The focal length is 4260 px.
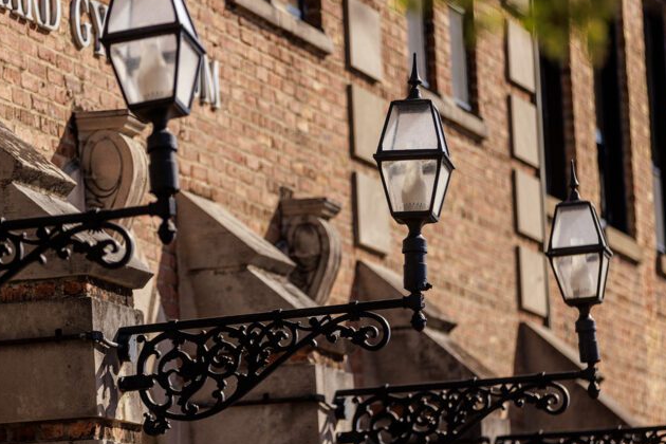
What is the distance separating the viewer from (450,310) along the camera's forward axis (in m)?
28.0

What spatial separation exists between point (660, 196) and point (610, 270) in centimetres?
500

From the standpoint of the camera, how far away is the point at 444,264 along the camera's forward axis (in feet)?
91.7

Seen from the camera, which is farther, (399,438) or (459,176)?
(459,176)

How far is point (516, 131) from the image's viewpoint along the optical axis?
3149 centimetres

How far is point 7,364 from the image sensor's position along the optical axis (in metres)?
16.9

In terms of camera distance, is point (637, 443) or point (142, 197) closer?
point (142, 197)

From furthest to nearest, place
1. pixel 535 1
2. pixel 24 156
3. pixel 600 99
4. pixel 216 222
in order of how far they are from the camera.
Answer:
pixel 600 99, pixel 216 222, pixel 24 156, pixel 535 1

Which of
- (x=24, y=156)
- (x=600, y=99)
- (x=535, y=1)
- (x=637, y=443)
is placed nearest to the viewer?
(x=535, y=1)

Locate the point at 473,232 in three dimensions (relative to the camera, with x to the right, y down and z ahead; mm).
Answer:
(961, 69, 29220)

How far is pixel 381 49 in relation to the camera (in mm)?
27405

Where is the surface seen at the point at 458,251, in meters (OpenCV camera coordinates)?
(0.84, 0.19, 28.53)

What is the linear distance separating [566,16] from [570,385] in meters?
18.5

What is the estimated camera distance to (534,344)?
3053 centimetres

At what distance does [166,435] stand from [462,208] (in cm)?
851

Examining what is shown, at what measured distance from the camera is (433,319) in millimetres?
25674

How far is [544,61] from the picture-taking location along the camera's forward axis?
3450cm

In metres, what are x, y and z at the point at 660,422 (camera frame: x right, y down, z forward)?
(2.75, 1.68, 35.82)

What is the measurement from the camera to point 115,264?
14.1m

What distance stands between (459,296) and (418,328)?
11293 mm

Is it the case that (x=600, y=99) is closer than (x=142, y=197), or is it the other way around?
(x=142, y=197)

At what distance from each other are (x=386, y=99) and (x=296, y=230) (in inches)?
152

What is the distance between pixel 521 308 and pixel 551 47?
61.9ft
